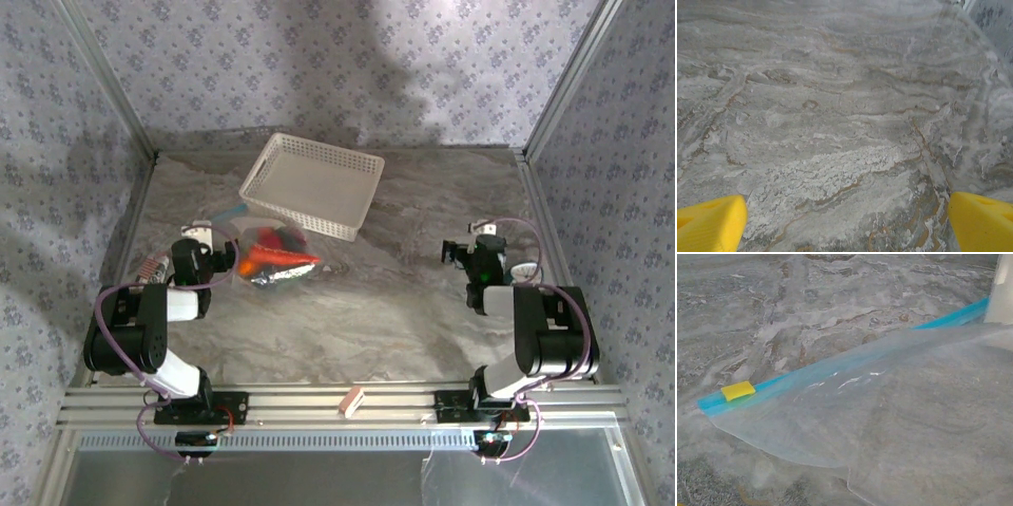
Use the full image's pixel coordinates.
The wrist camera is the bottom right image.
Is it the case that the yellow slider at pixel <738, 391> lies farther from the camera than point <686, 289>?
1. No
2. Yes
1

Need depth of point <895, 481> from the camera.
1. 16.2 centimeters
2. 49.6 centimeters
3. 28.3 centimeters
1

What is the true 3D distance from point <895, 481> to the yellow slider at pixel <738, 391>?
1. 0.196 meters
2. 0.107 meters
2

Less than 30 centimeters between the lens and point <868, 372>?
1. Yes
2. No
1

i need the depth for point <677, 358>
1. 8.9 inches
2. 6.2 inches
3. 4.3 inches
1

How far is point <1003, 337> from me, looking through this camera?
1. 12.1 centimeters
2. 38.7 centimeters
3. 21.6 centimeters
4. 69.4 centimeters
3

